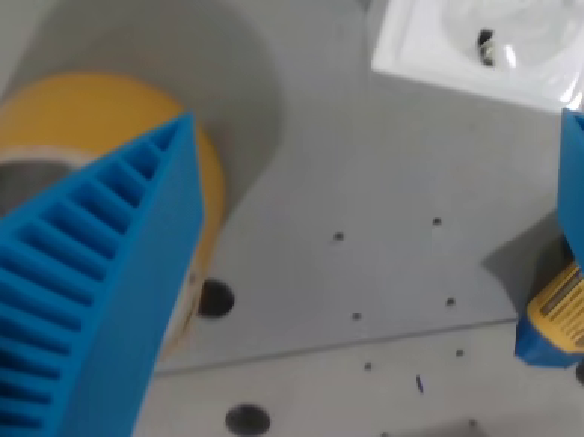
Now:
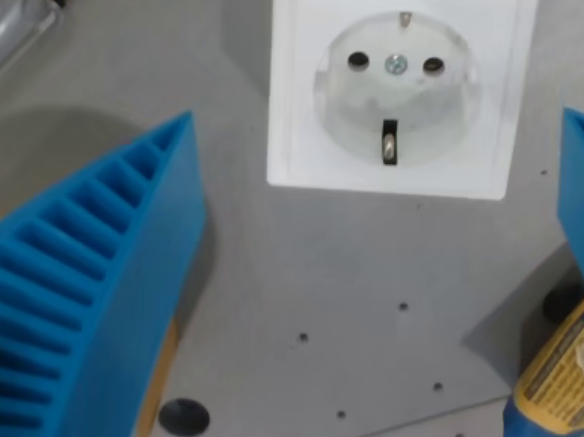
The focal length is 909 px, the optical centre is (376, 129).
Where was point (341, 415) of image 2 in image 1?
[356, 317]
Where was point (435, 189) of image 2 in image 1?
[525, 94]
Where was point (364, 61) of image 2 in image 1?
out of view
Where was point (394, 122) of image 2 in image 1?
[490, 33]
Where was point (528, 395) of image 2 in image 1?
[544, 312]
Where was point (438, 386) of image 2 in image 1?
[451, 301]
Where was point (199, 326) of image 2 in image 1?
[246, 210]
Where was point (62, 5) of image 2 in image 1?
out of view
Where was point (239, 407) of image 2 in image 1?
[264, 295]
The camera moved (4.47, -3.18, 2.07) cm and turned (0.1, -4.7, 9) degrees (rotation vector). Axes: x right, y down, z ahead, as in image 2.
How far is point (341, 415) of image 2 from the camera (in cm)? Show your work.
Match in image 1: (356, 317)
Lens distortion: small
Corrected for the turn = (356, 317) rotated by (-0.1, 4.7, -9) degrees = (460, 314)
Shift in x = 460 - 341 = 119 px
Pixels from centre = 460 - 376 = 84 px
Depth = (focal length * move right - pixels from centre * move ahead) / shift = (909 * 4.47 - 84 * 2.07) / 119 = (4063.23 - 173.88) / 119 = 3889.35 / 119 = 32.7 cm
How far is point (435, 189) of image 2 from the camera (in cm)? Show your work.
Match in image 1: (525, 94)
Lens distortion: small
Corrected for the turn = (525, 94) rotated by (-0.1, 4.7, -9) degrees = (595, 66)
Shift in x = 595 - 435 = 160 px
Pixels from centre = 595 - 376 = 219 px
Depth = (focal length * move right - pixels from centre * move ahead) / shift = (909 * 4.47 - 219 * 2.07) / 160 = (4063.23 - 453.33) / 160 = 3609.9 / 160 = 22.6 cm
